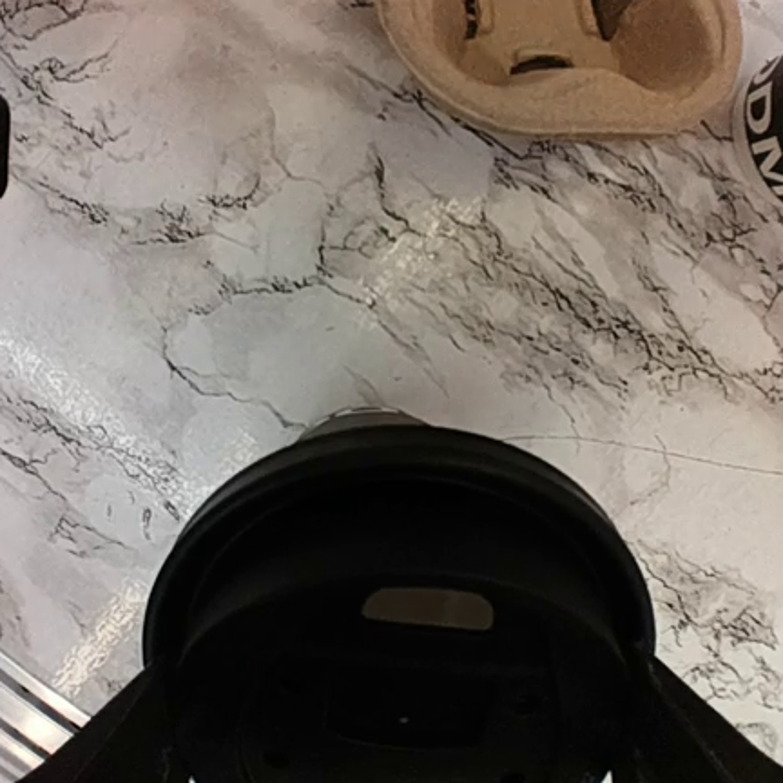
Which side of the image, left or right, is farther from the brown pulp cup carrier?
left
Is there more horizontal room between the brown pulp cup carrier and the left edge of the photo than between it and the right edge?
yes
